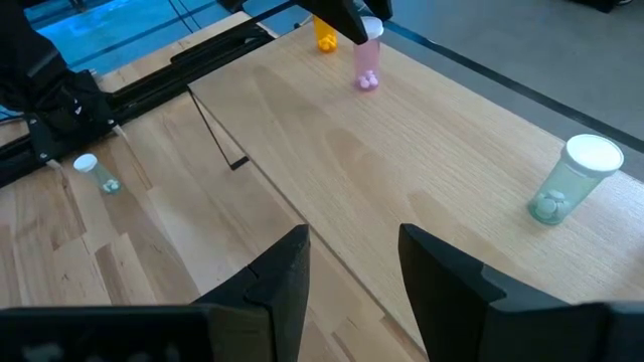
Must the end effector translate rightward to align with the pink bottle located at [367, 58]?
Yes
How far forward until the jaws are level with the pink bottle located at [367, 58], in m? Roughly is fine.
Roughly 0.23 metres
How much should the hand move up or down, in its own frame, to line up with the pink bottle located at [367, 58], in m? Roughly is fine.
0.06 metres up
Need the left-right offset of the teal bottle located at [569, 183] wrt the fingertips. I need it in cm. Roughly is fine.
13 centimetres to the right
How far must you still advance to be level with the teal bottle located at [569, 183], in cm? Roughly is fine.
Roughly 8 centimetres
